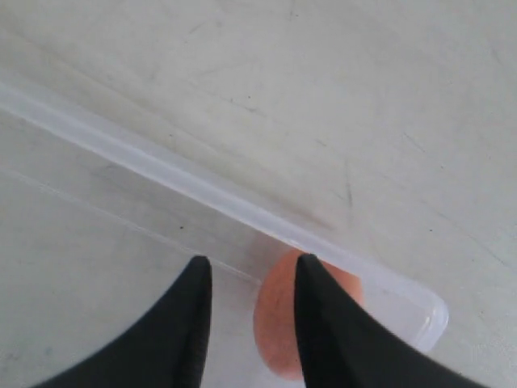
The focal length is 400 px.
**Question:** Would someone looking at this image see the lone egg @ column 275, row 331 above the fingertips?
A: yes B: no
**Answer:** B

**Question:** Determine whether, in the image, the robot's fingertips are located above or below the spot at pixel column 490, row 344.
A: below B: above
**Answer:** B

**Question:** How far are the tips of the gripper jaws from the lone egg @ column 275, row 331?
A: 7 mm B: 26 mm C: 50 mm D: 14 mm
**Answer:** C

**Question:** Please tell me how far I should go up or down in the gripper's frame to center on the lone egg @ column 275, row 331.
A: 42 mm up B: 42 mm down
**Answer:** B

